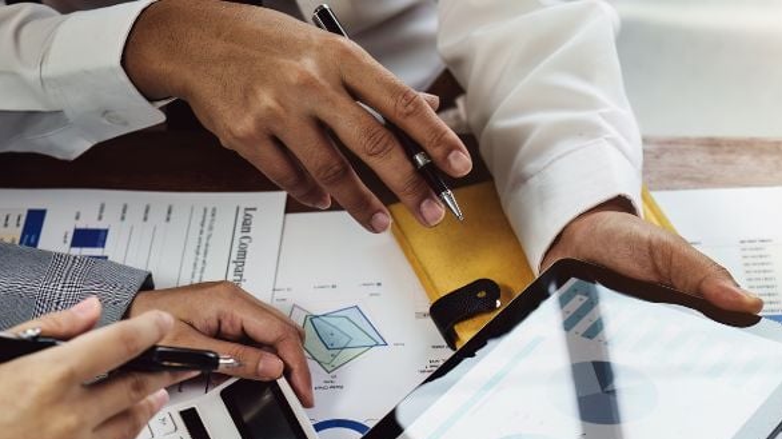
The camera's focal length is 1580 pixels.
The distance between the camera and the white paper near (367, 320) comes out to 888 mm.
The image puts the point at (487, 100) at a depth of 952 mm.
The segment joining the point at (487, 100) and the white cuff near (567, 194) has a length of 99 mm.
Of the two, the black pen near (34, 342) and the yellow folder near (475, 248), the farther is the yellow folder.
